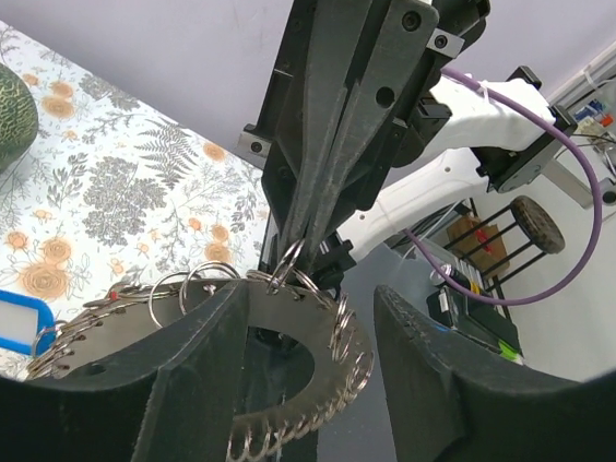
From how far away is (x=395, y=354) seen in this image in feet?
0.340

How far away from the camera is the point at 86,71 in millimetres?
681

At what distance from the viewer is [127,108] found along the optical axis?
0.684 m

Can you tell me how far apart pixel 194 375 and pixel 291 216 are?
0.284ft

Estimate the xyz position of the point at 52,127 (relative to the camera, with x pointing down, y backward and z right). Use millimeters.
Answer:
(-140, -580, -344)

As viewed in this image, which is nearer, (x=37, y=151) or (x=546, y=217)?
(x=37, y=151)

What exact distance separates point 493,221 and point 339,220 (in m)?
2.618

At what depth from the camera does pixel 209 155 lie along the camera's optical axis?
2.407 feet

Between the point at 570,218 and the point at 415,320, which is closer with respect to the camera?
the point at 415,320

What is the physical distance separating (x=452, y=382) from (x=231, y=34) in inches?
27.75

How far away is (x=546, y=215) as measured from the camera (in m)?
2.120

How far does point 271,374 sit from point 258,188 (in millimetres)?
335

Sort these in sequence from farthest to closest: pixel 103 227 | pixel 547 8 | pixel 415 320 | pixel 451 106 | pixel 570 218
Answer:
pixel 570 218 > pixel 547 8 > pixel 103 227 > pixel 451 106 > pixel 415 320

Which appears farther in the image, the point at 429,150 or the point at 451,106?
the point at 429,150

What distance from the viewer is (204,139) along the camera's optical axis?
2.463 ft

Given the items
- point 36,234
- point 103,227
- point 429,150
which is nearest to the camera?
point 429,150

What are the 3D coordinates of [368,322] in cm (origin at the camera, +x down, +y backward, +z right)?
(15.5, -71.8, 10.2)

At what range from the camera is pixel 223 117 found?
767mm

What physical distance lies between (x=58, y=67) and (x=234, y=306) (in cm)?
69.4

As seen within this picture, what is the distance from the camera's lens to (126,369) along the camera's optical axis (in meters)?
0.073

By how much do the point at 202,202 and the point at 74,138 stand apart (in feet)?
0.631

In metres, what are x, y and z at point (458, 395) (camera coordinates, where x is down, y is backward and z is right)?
(0.023, -0.060, 0.021)

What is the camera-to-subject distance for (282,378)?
552mm
